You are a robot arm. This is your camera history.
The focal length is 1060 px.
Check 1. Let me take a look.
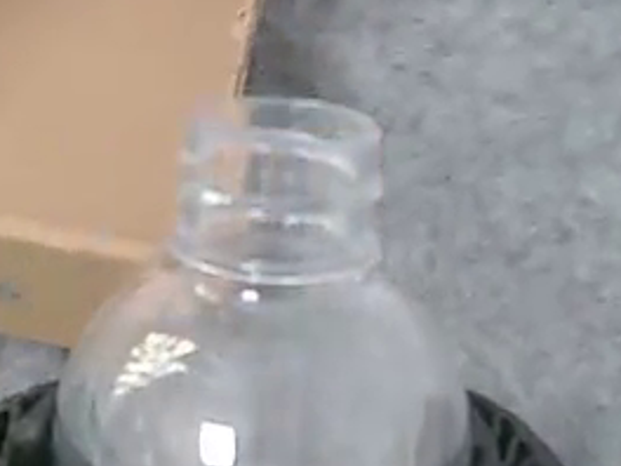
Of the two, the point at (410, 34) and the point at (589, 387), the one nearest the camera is the point at (589, 387).
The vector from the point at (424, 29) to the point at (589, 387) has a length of 12.9 centimeters.
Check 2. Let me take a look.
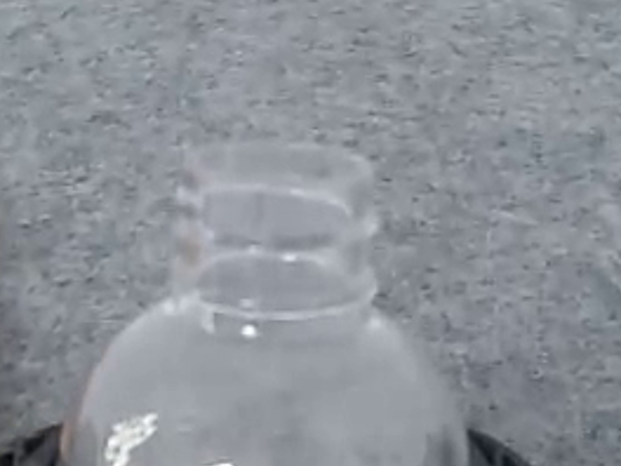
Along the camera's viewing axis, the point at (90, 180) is 36.6 centimeters out.
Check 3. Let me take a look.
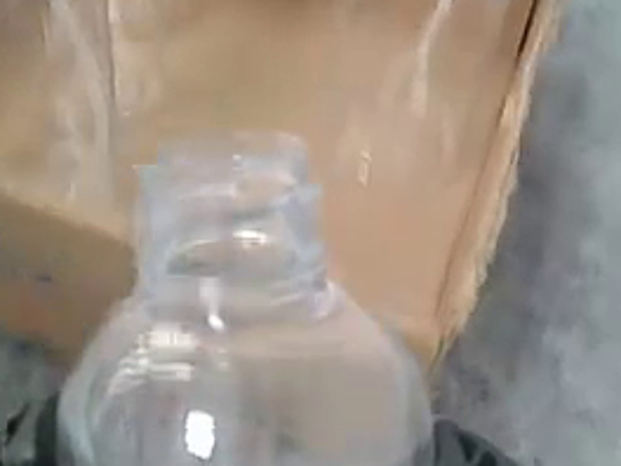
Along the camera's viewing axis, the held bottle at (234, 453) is 12.0 centimeters out.
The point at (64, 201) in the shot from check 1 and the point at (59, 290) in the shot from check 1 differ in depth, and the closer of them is the point at (59, 290) in the shot from check 1.
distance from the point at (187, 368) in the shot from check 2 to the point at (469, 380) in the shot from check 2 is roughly 20.6 centimeters
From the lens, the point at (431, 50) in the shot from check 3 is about 33.0 centimeters away.
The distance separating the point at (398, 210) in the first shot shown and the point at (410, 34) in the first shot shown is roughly 7.3 centimeters.
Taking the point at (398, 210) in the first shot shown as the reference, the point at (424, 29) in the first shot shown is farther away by 4.8 centimeters.
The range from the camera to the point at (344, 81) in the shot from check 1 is 31.7 centimeters.
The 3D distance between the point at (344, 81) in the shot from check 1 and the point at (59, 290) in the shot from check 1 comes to 12.4 centimeters.
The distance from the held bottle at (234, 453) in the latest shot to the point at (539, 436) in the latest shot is 13.6 centimeters.
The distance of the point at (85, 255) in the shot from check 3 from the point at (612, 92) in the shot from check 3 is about 18.0 centimeters.
